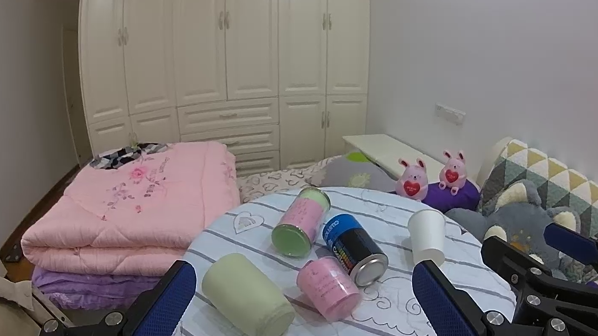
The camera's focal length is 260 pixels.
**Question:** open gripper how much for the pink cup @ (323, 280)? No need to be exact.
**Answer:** about 5 cm

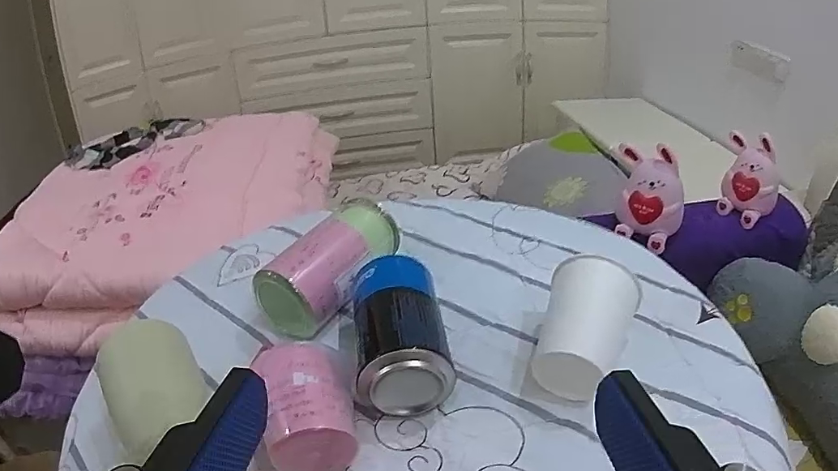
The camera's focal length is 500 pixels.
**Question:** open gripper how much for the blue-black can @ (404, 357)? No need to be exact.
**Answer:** about 6 cm

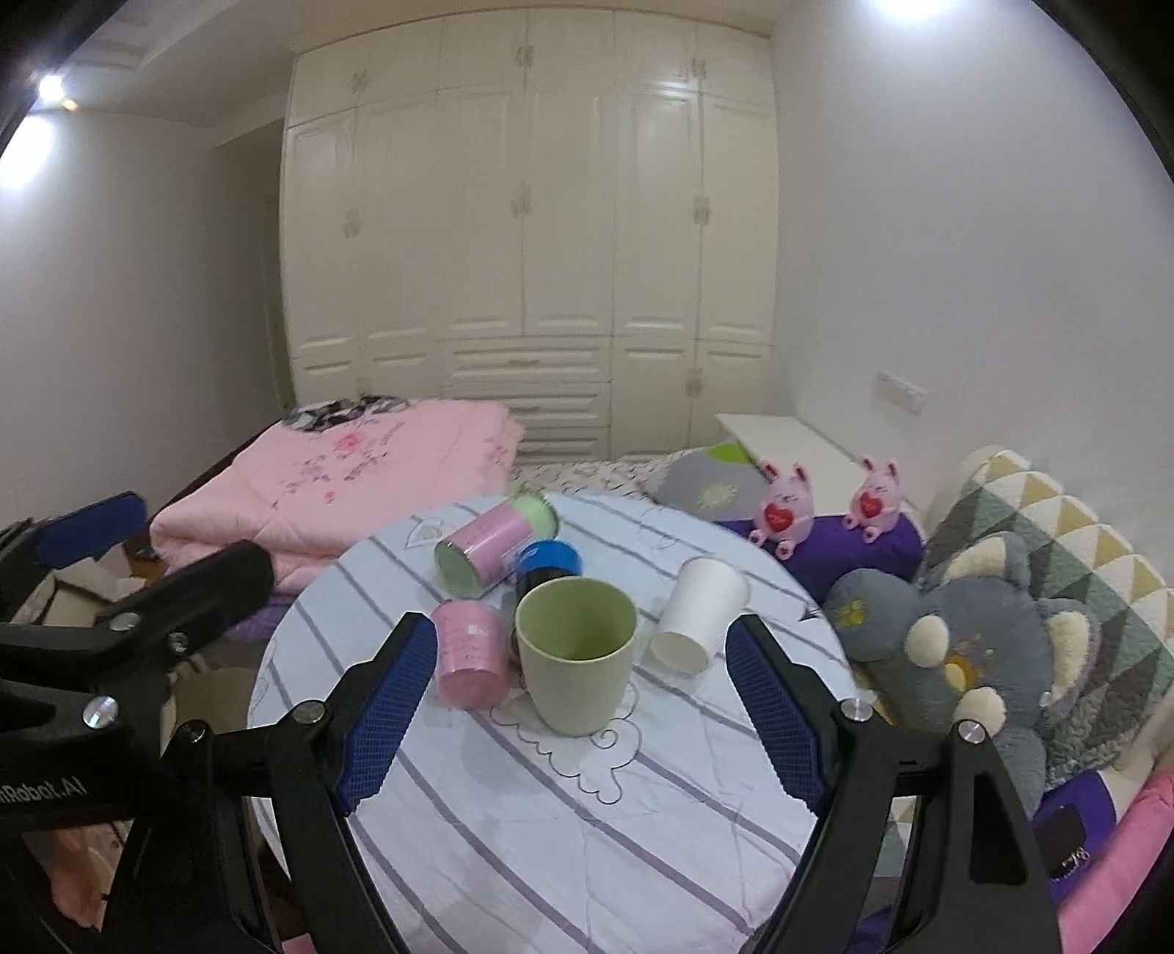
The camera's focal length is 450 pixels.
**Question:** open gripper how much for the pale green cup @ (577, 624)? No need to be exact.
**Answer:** about 7 cm

